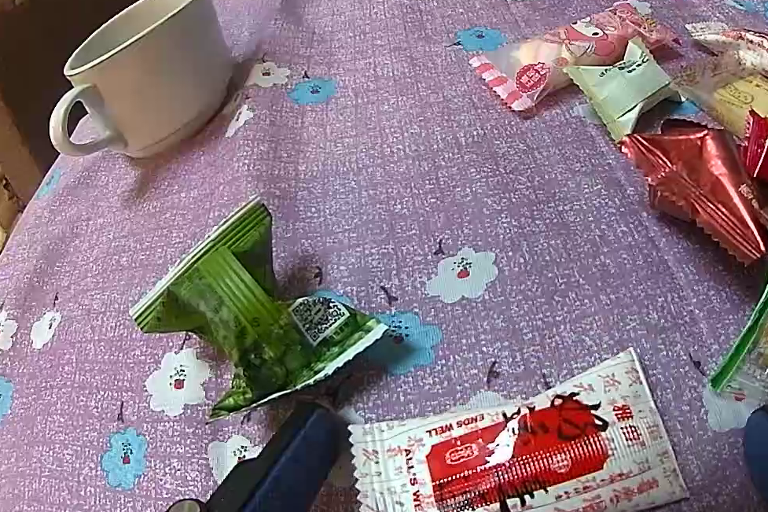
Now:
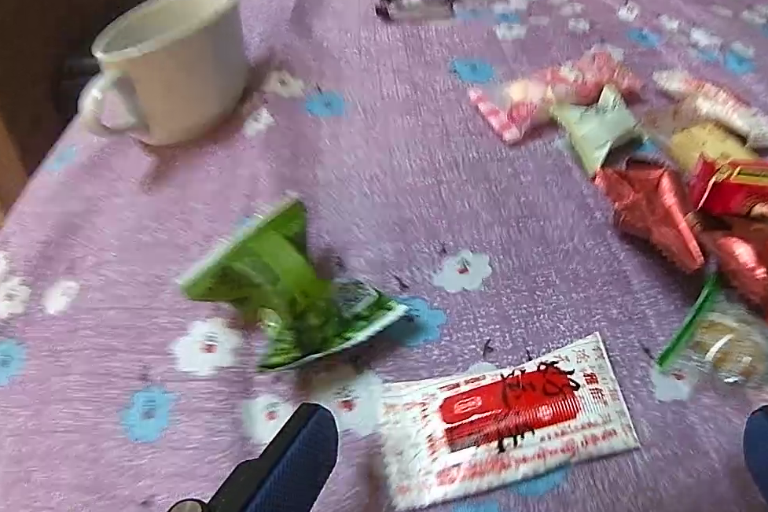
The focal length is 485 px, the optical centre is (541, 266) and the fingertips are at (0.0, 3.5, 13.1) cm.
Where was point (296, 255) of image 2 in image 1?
[245, 273]
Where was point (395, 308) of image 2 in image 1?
[374, 330]
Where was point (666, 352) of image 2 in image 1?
[722, 368]
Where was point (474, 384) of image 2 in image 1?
[469, 426]
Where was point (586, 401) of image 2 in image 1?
[617, 444]
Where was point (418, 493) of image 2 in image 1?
out of view
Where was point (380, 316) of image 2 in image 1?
[355, 340]
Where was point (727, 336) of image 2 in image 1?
out of view
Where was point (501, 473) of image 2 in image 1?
out of view
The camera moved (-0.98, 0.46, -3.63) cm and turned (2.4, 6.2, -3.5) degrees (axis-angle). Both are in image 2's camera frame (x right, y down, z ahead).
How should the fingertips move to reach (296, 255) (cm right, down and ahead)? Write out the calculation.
Match in image 1: (245, 273)
Lens distortion: too large to triangulate
Estimated depth ~ 12.8 cm
Right of the camera ~ -7.1 cm
Down from the camera ~ -0.3 cm
From the fingertips = (right, down, depth) - fingertips = (-7.1, -0.3, 12.8) - (0.0, 3.5, 13.1) = (-7.1, -3.8, -0.3) cm
Between the fingers? no
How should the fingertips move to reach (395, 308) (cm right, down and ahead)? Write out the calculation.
Match in image 1: (374, 330)
Lens distortion: small
Corrected for the turn = (374, 330) rotated by (-2.4, -6.2, 3.5) degrees = (307, 342)
Disparity in x = 307 - 395 = -88 px
Pixels from centre = 307 - 541 = -234 px
Depth = (focal length * move right - pixels from centre * move ahead) / disparity = (485 * (-0.98) - (-234) * (-3.63)) / (-88) = (-475.3 - 849.42) / (-88) = -1324.72 / (-88) = 15.1 cm
Right of the camera ~ -4.7 cm
Down from the camera ~ 1.4 cm
From the fingertips = (right, down, depth) - fingertips = (-4.7, 1.4, 15.1) - (0.0, 3.5, 13.1) = (-4.7, -2.1, 2.0) cm
Between the fingers? no
